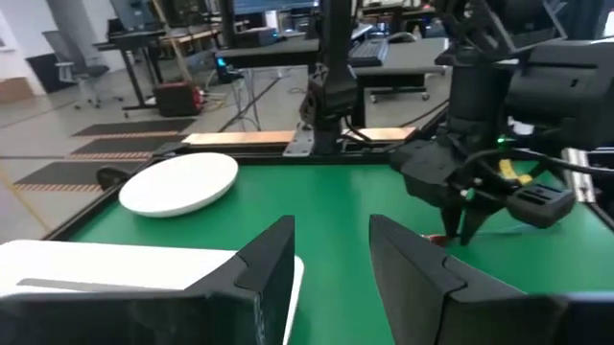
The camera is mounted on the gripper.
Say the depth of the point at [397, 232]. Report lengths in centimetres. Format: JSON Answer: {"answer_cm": 8.9}
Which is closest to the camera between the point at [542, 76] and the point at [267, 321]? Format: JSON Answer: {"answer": "point at [267, 321]"}
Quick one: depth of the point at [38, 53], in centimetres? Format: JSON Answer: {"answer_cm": 475.0}
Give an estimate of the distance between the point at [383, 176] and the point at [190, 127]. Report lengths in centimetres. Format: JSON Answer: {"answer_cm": 326.1}
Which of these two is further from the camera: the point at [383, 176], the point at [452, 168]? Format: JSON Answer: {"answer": "point at [383, 176]"}
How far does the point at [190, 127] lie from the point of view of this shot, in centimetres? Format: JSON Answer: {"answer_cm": 340.6}
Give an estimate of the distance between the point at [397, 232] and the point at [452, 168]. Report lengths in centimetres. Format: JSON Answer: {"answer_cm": 23.4}
